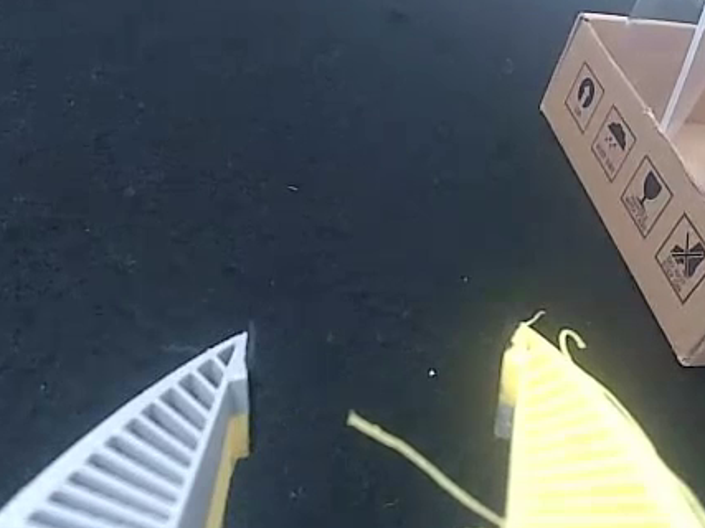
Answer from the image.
[request] If I'm looking through this camera, how far away is point 357,197?
A) 293 mm
B) 566 mm
[reply] A
[request] Which is closer to the camera if you compare point 75,7 and point 349,373?
A) point 75,7
B) point 349,373
[reply] B
[request] ok so point 507,131 and point 157,286, which one is further away from the camera in this shot
A) point 507,131
B) point 157,286
[reply] A
[request] Distance of the box @ 651,215 from the lens?
A) 152 mm
B) 277 mm
[reply] B
